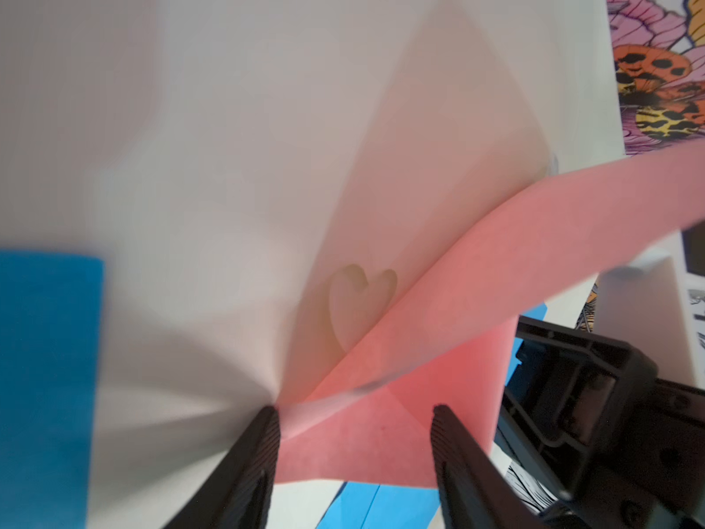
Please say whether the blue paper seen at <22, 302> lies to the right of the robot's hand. no
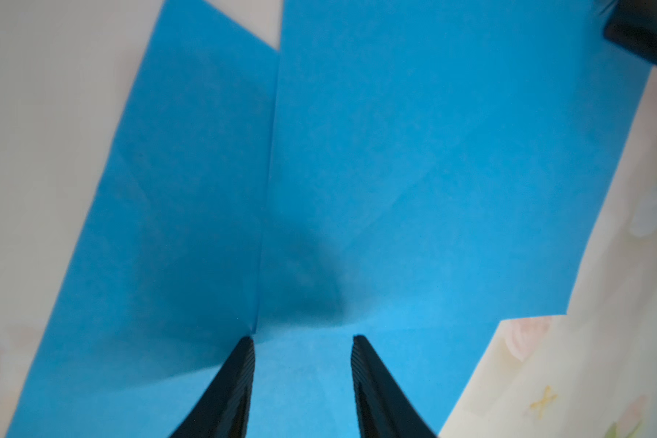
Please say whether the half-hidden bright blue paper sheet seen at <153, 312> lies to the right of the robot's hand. no
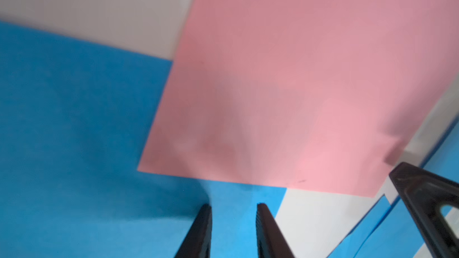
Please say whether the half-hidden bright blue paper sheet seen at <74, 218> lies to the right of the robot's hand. no
